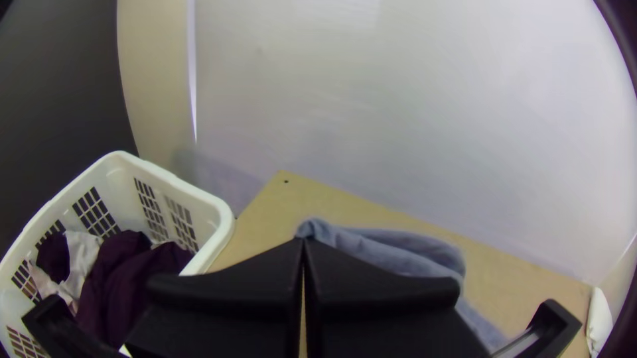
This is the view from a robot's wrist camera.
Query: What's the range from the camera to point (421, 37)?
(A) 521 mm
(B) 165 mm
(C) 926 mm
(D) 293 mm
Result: D
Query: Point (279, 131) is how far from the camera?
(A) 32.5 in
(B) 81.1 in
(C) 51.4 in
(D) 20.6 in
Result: D
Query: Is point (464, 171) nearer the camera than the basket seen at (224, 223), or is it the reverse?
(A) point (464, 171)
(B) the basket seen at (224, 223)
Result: B
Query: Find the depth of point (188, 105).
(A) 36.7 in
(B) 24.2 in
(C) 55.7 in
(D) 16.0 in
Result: B
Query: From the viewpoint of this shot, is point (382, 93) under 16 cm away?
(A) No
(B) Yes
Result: A
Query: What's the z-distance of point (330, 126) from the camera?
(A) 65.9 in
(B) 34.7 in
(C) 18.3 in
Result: C
